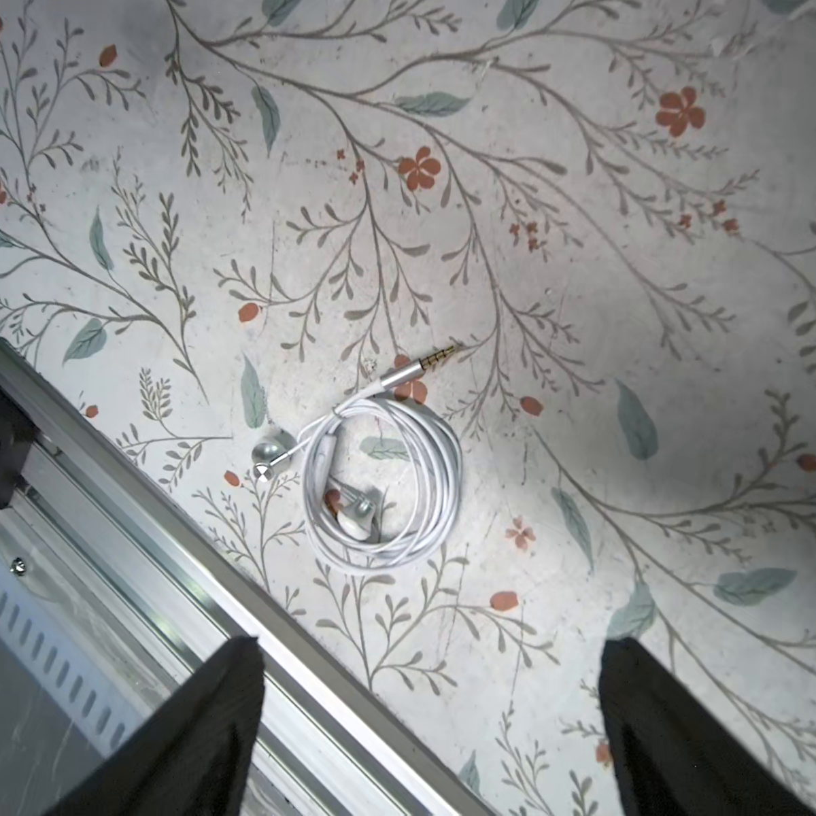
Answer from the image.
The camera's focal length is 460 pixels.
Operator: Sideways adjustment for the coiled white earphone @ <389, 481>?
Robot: Left 2.1 cm
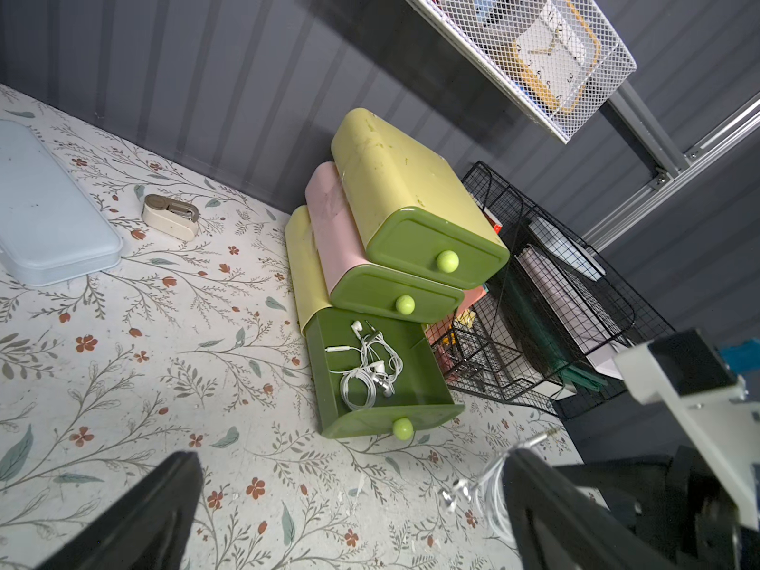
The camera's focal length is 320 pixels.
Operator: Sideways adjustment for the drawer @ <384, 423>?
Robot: Right 4.3 cm
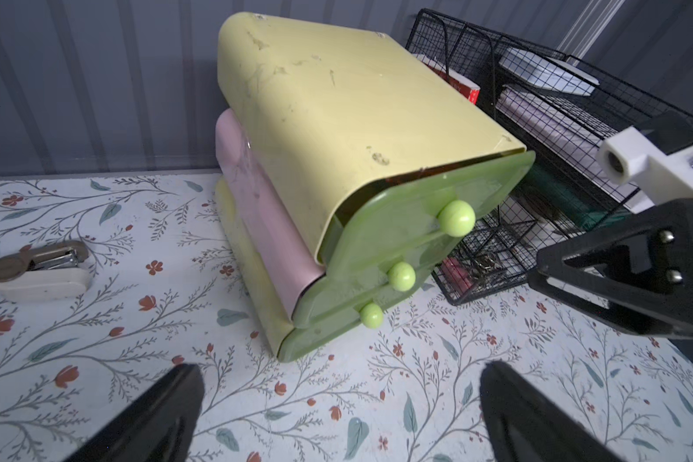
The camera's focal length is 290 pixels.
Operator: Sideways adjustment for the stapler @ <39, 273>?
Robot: Left 26.4 cm
